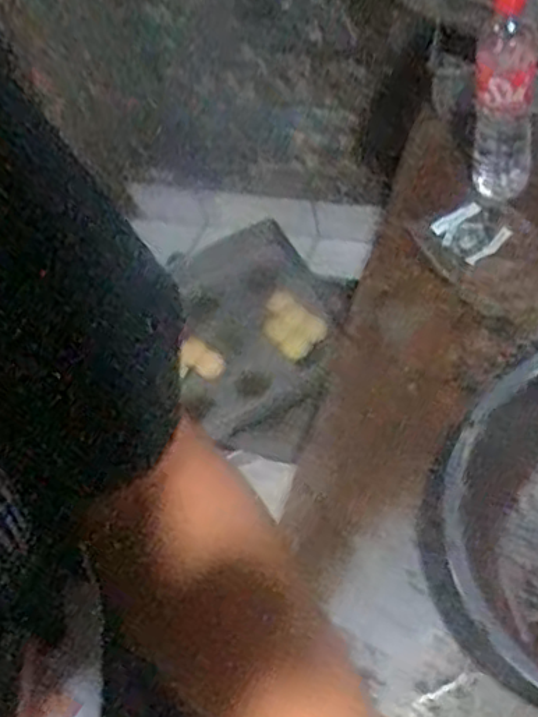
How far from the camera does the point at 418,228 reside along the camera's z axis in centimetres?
101.4

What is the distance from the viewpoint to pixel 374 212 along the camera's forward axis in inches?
76.53

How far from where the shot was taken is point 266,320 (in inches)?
72.12

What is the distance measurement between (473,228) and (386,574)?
463 mm

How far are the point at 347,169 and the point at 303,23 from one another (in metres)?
0.301

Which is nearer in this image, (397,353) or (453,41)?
(397,353)

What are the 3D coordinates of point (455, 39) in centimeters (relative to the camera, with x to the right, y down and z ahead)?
(24.6, -40.5, 114.1)

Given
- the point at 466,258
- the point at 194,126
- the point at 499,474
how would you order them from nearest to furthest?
the point at 499,474 → the point at 466,258 → the point at 194,126

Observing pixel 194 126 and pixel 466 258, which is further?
pixel 194 126

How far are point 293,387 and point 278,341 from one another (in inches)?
4.31

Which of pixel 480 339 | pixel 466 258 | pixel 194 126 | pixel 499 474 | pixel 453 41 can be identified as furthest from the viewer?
pixel 194 126

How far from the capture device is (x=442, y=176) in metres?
1.341

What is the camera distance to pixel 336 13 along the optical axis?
5.749 feet

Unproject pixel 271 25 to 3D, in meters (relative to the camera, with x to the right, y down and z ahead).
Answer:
(0.014, -0.685, 1.906)

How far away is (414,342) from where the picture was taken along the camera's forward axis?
0.946 metres

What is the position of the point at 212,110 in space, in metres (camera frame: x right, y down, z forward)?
(-0.126, -0.578, 2.153)

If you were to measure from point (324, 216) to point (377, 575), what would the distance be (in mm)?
1441

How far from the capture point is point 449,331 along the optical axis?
36.82 inches

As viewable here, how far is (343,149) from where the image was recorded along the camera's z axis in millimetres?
1941

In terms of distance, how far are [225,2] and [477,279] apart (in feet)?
3.948

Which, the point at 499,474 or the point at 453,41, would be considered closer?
the point at 499,474

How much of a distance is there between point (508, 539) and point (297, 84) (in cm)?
144.5

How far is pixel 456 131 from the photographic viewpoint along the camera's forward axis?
1.242m
